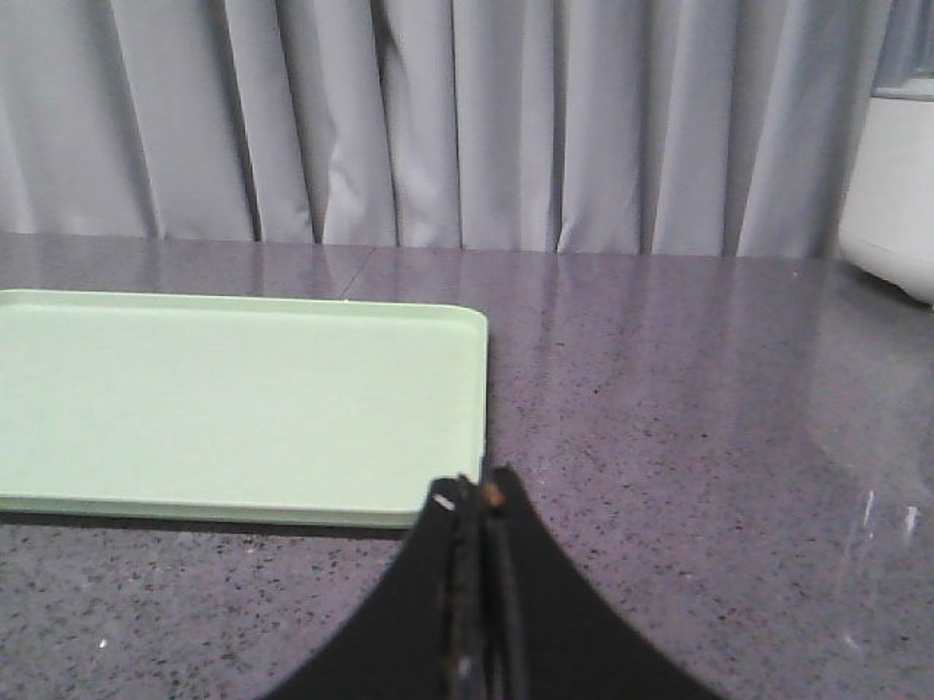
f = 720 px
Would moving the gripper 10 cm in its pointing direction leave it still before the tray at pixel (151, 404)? yes
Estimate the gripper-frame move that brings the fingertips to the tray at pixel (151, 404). left: 17.2 cm, down: 10.1 cm, forward: 25.0 cm
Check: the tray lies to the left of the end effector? yes
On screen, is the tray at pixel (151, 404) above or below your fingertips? above
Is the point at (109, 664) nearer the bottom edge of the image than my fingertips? yes
